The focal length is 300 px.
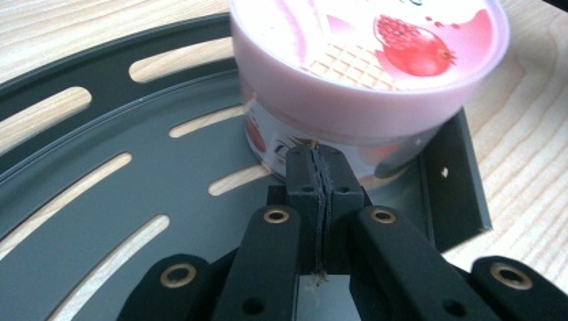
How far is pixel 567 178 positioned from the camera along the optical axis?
0.154 meters

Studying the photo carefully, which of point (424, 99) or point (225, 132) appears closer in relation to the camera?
point (424, 99)

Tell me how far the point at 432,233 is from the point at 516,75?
143 mm

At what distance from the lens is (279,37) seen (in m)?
0.089

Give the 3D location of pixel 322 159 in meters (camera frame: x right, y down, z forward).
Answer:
(0.011, 0.000, 0.089)

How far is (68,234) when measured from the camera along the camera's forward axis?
0.126 metres

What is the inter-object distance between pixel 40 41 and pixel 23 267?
0.148 meters

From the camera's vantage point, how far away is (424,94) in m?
0.083

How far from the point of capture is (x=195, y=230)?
0.130 m

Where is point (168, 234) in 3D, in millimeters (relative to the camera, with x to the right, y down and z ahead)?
(-50, 32, 128)

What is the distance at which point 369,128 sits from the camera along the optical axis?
9.3 centimetres

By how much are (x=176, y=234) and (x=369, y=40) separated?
0.353 ft

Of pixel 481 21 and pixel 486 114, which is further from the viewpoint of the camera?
pixel 486 114

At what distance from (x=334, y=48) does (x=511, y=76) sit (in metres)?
0.175

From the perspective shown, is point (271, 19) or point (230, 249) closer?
point (271, 19)

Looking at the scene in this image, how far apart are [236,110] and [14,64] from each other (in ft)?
0.453

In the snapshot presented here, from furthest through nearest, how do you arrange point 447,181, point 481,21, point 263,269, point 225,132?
point 225,132
point 447,181
point 481,21
point 263,269

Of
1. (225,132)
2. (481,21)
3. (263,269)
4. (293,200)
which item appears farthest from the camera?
(225,132)

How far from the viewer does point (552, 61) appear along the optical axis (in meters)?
0.205

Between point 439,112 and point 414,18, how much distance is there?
0.033 metres

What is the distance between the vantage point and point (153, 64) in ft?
0.561

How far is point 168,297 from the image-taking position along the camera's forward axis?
0.052 meters

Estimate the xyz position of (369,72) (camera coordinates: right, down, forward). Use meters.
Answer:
(0.024, -0.025, 0.084)
